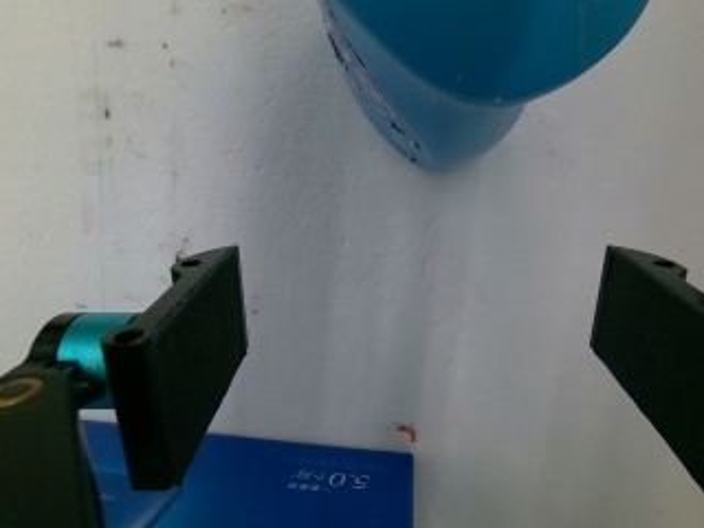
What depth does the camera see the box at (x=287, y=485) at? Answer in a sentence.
In this image, the depth of the box at (x=287, y=485) is roughly 202 millimeters.
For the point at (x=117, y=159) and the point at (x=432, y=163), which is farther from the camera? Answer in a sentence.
Depth comparison of the point at (x=117, y=159) and the point at (x=432, y=163): the farther is the point at (x=117, y=159).
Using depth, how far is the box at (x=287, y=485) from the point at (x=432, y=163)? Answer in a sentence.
The distance of the box at (x=287, y=485) from the point at (x=432, y=163) is about 148 millimeters.
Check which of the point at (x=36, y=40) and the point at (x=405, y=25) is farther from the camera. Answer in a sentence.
Given the point at (x=36, y=40) and the point at (x=405, y=25), the farther one from the lens is the point at (x=36, y=40).
